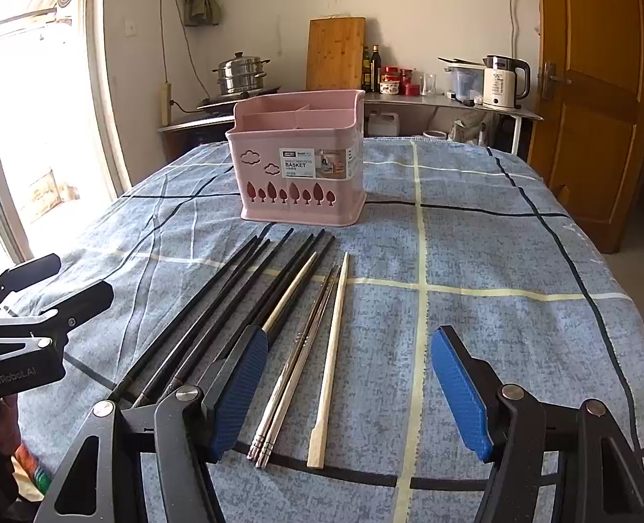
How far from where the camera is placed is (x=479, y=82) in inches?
44.11

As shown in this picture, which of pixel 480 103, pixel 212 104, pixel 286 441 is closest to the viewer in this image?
pixel 286 441

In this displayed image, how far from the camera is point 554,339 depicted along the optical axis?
0.179 m

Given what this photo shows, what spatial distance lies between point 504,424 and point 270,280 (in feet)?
0.761

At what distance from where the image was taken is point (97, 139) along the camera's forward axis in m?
1.102

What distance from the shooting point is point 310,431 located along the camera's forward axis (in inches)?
6.22

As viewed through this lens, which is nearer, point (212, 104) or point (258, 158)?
point (258, 158)

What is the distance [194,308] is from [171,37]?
174.6 centimetres

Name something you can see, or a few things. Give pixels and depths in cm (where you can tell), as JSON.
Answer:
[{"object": "wooden door", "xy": [593, 69]}, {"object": "kettle", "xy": [501, 82], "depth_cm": 92.3}, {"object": "pink utensil basket", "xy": [299, 164], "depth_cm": 31.3}]

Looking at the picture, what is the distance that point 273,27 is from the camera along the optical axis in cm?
137.0

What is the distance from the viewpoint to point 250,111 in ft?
1.161

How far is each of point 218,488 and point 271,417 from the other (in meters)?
0.057

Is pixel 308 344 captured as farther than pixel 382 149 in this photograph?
No

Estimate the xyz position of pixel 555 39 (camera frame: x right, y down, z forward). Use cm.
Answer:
(99.9, -98.0, 77.4)

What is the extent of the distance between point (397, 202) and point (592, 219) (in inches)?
64.15

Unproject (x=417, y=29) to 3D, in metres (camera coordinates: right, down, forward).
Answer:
(0.476, -1.220, 1.217)

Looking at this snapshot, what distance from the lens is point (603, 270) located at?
0.717ft

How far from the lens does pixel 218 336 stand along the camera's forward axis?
0.733ft
